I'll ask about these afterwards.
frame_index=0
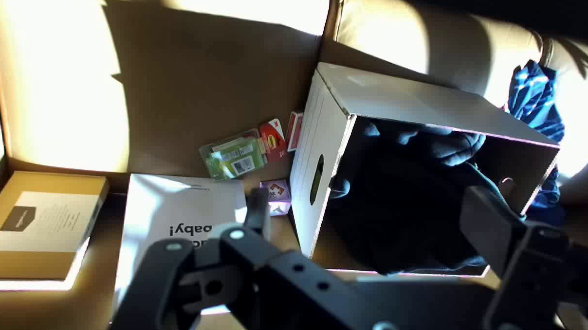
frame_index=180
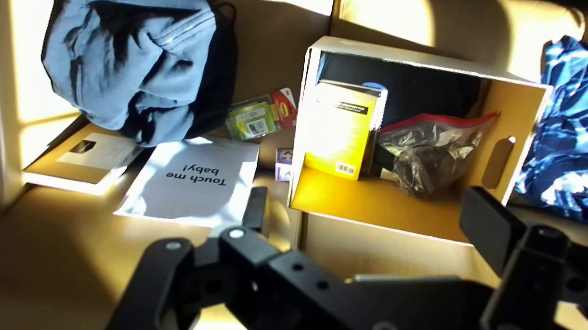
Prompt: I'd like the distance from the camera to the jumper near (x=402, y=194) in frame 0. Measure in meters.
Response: 0.629 m

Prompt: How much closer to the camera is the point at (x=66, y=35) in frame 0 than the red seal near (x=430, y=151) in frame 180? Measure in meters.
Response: 0.221 m

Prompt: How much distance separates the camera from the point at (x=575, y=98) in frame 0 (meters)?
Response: 0.951 m

